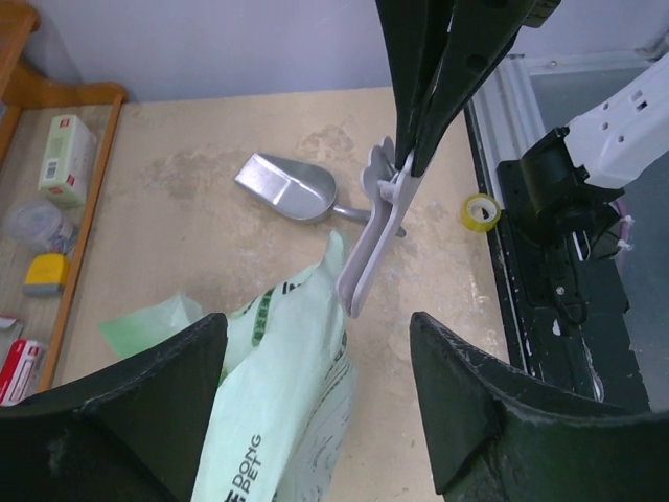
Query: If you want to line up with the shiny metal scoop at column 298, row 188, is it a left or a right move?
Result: left
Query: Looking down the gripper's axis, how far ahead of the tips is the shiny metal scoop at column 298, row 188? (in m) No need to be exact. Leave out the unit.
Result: 0.35
